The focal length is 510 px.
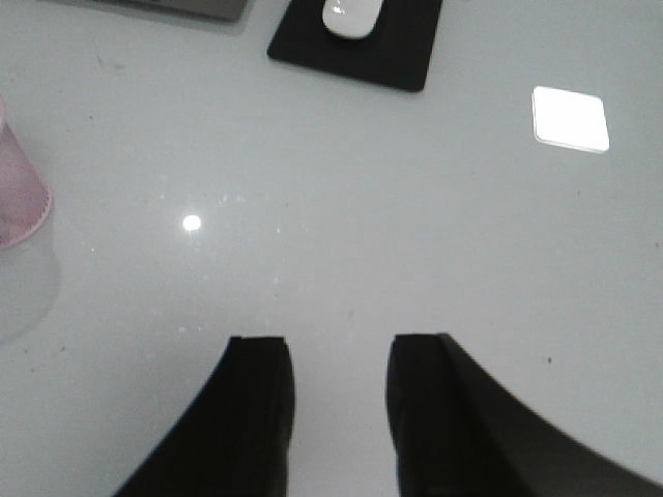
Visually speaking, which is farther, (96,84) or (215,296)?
(96,84)

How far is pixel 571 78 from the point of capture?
21.67 inches

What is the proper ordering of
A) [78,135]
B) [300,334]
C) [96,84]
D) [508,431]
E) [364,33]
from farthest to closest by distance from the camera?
[364,33]
[96,84]
[78,135]
[300,334]
[508,431]

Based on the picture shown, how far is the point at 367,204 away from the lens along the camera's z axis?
43.8cm

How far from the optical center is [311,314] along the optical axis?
381mm

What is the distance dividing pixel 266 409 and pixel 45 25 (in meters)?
0.55

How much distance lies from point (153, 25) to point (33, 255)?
271 millimetres

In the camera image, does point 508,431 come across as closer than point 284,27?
Yes

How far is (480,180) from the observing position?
0.47 m

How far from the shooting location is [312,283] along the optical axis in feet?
1.29

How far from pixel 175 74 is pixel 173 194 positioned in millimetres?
140

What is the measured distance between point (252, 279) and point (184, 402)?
0.10m

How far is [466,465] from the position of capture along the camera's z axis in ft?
0.25

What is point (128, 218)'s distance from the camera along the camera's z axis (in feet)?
1.33

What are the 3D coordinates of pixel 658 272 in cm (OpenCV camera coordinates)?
(27.8, 3.1, 43.4)

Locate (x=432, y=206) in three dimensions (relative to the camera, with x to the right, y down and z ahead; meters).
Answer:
(0.091, -0.026, 0.444)

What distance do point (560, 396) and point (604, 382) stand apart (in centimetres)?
3.8

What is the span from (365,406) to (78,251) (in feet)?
0.79

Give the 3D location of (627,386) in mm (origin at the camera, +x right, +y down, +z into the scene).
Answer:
(221, 111, 380)

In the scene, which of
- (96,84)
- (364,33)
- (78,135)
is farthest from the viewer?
(364,33)

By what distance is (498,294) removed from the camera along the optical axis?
407 millimetres

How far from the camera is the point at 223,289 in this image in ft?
1.26

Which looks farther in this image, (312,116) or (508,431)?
(312,116)
